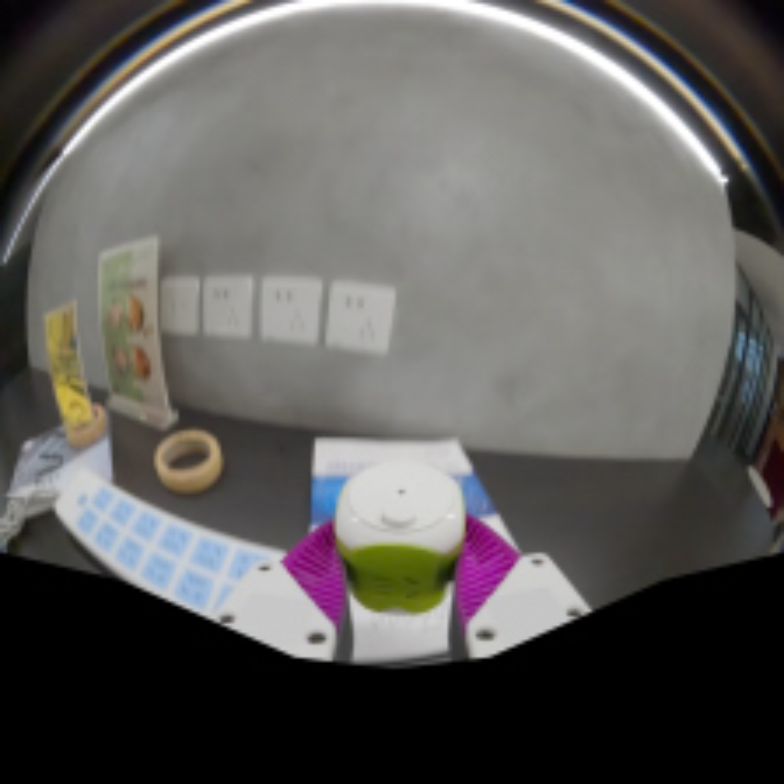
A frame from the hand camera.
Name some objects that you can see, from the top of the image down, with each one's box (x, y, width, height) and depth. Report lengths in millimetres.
- white wall socket: [203, 276, 53, 64]; 392 mm
- white wall socket: [259, 276, 63, 70]; 396 mm
- white wall socket: [161, 276, 39, 60]; 383 mm
- white wall socket: [326, 280, 70, 74]; 401 mm
- beige tape roll: [154, 430, 70, 64]; 337 mm

